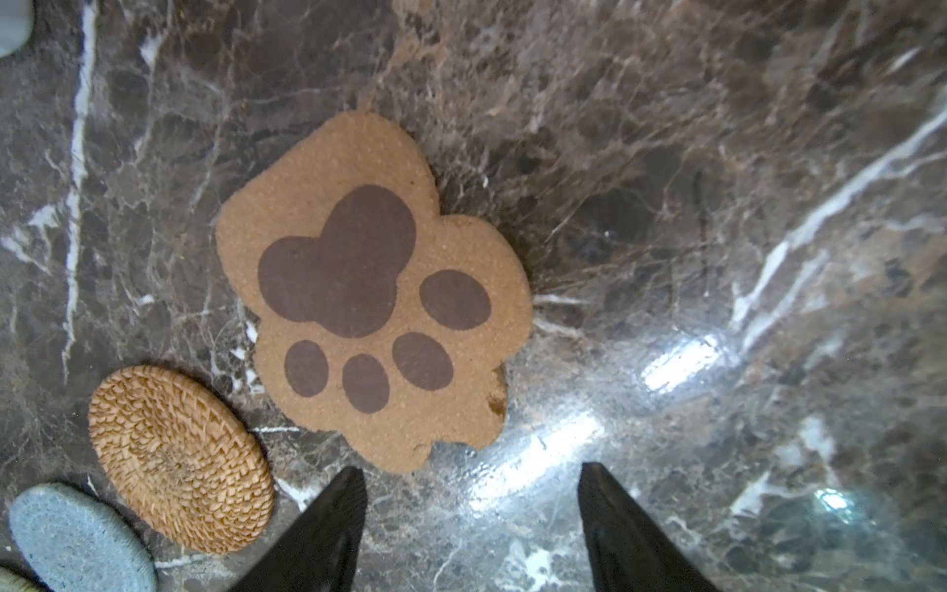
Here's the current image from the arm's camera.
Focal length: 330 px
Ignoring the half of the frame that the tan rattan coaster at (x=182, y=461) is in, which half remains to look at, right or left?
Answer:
right
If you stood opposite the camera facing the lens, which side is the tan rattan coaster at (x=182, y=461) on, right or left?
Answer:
right
